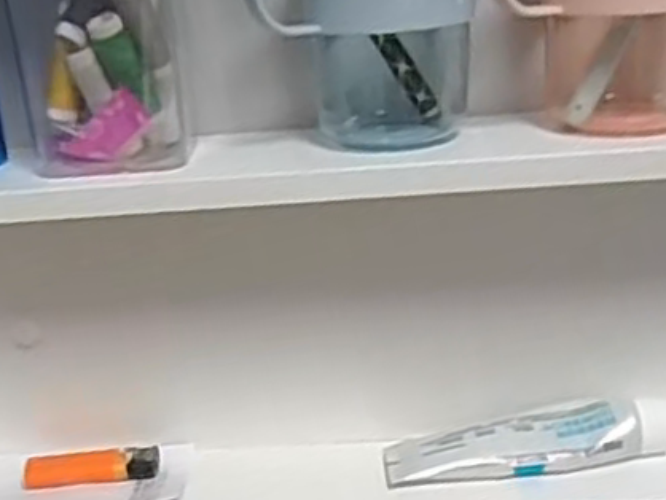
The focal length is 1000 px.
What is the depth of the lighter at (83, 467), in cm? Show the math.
Opposite edges: (22, 474), (160, 462)
True span: about 8.4 cm
Span in pixels = sqrt((160 - 22)^2 + (474 - 462)^2) = 139 px
Distance = focal length * true span / span in pixels = 1000 * 8.4 / 139 = 60.4 cm
